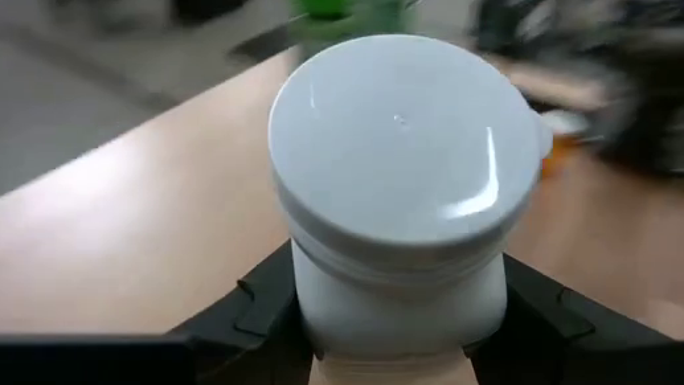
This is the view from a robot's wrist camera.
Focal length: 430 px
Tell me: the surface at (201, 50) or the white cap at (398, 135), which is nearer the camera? white cap at (398, 135)
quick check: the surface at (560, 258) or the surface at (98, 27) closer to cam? surface at (560, 258)
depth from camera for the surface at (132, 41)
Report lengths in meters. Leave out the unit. 2.94
